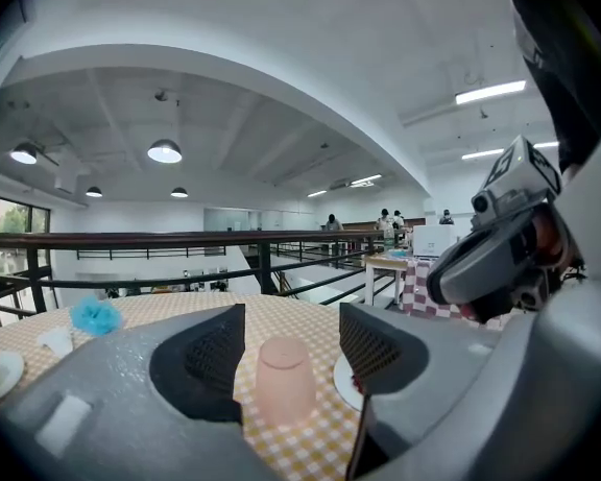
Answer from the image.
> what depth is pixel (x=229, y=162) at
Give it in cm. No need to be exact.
Roughly 490 centimeters.
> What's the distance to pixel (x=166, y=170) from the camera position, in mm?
I'd estimate 4176 millimeters.
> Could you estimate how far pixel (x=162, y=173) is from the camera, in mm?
Pixel (x=162, y=173) sits about 4105 millimeters away.
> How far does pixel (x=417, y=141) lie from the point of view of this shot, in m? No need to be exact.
I'd estimate 3.32 meters.
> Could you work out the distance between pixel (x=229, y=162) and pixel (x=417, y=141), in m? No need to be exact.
Just about 6.05 meters.
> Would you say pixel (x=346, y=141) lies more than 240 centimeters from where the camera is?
Yes
